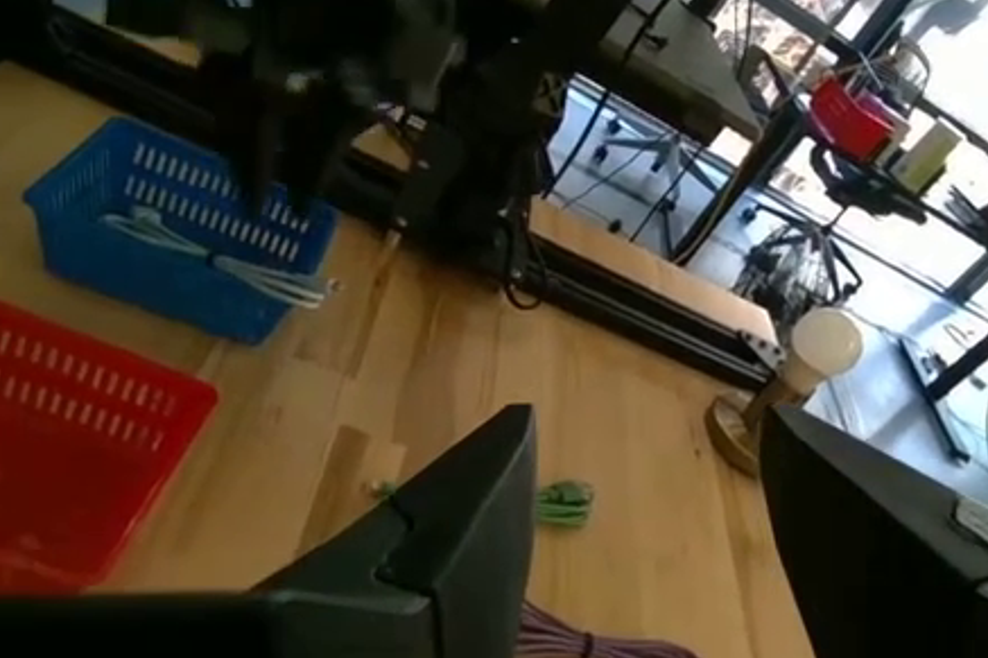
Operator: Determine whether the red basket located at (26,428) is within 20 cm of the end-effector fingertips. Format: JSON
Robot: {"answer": false}
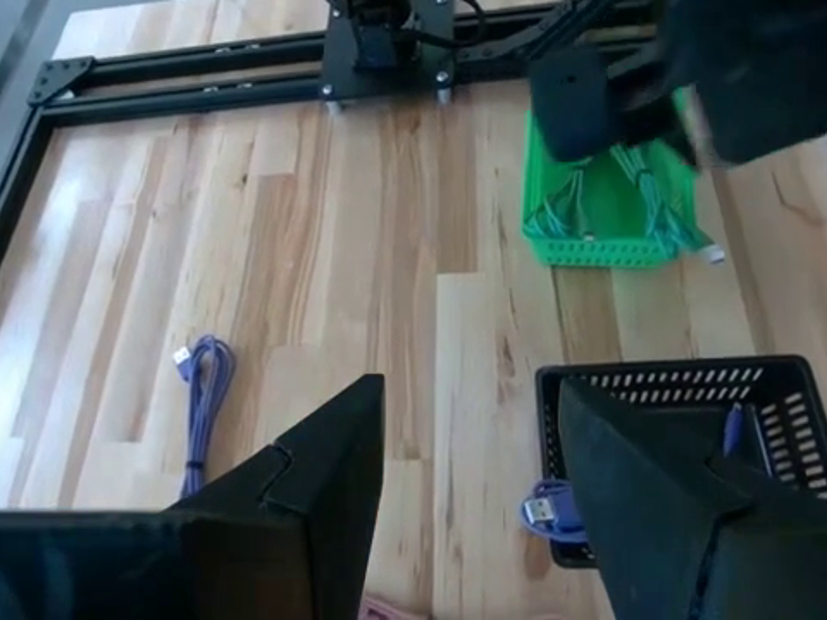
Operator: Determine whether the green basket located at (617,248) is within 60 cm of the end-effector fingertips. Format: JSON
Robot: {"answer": true}
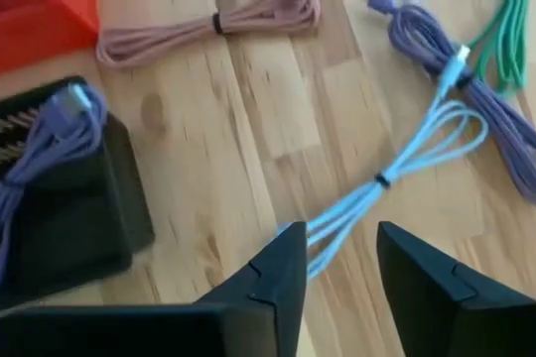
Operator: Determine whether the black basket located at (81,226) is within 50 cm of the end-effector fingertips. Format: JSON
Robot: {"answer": true}
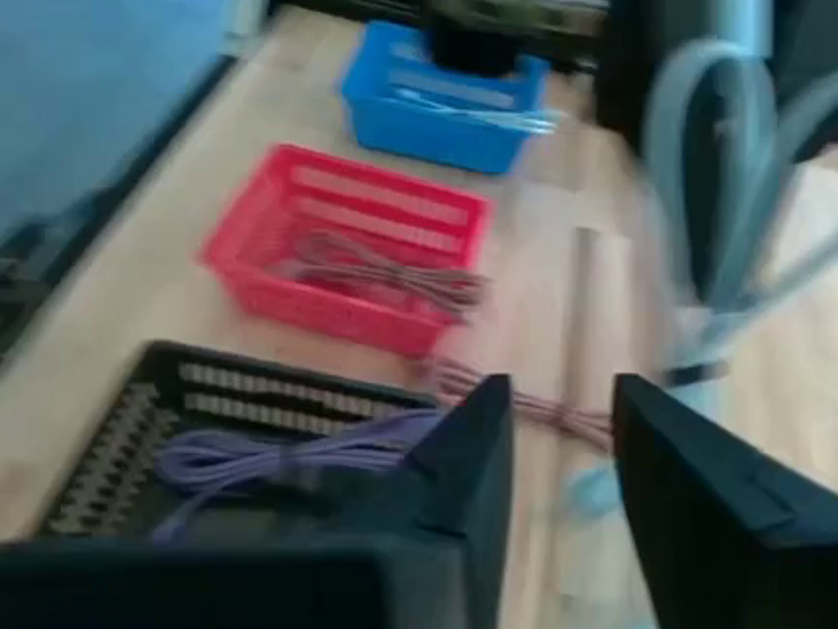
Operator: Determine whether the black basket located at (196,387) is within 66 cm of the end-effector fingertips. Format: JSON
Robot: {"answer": true}
